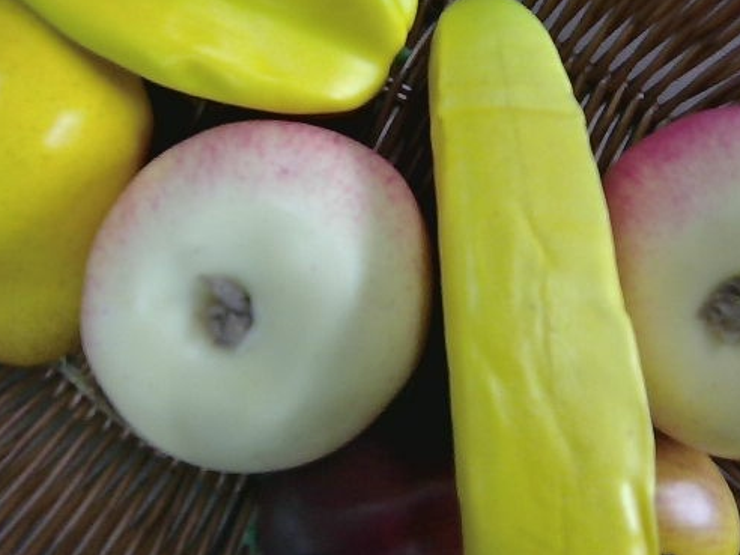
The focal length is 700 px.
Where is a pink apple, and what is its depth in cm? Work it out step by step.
Pixel: (259, 286)
Edges: (255, 121), (255, 471)
Size in pixels = 471 - 121 = 350 px
True size ~ 7.3 cm
Depth = focal length * true size / size in pixels = 700 * 7.3 / 350 = 14.6 cm
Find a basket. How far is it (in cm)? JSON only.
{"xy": [670, 15], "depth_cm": 18.7}
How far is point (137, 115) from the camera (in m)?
0.162
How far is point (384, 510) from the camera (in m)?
0.156
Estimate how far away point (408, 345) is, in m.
0.145
